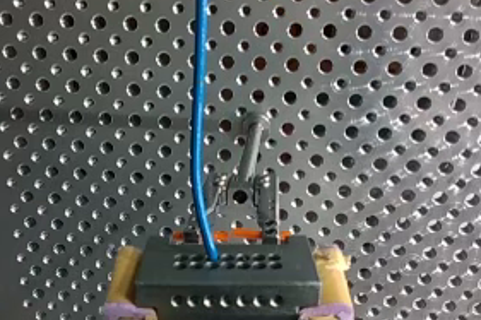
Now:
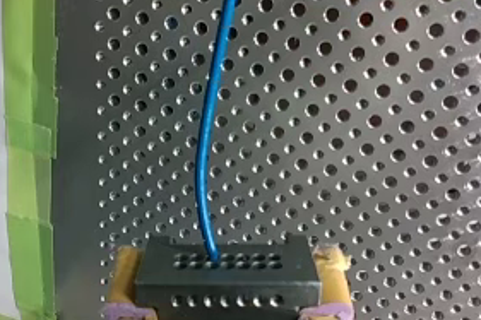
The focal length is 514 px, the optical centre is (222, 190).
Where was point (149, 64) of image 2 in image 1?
[66, 235]
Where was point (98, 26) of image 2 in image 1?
[14, 207]
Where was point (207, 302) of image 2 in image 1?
moved
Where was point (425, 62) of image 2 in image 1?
[311, 214]
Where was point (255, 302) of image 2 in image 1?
moved
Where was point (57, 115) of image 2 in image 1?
out of view
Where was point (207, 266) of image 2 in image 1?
on the gripper
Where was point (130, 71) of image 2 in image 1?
[49, 243]
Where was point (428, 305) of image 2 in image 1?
out of view
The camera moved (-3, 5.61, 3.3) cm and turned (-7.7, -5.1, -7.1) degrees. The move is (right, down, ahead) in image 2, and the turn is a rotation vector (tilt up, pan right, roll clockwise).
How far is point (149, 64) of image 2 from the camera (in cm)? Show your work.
In image 1: (66, 235)
Lens distortion: small
Without the rotation = (66, 235) rotated by (7.7, 5.1, 7.1) degrees = (115, 149)
Parallax in y = 149 - 64 = 85 px
Pixels from centre = 149 - 190 = -41 px
Depth = (focal length * move down - pixels from centre * move ahead) / parallax = (514 * 5.61 - (-41) * 3.3) / 85 = (2883.54 - (-135.3)) / 85 = 3018.84 / 85 = 35.5 cm
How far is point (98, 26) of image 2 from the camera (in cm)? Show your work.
In image 1: (14, 207)
Lens distortion: small
Without the rotation = (14, 207) rotated by (7.7, 5.1, 7.1) degrees = (68, 116)
Parallax in y = 116 - 26 = 90 px
Pixels from centre = 116 - 190 = -74 px
Depth = (focal length * move down - pixels from centre * move ahead) / parallax = (514 * 5.61 - (-74) * 3.3) / 90 = (2883.54 - (-244.2)) / 90 = 3127.74 / 90 = 34.8 cm
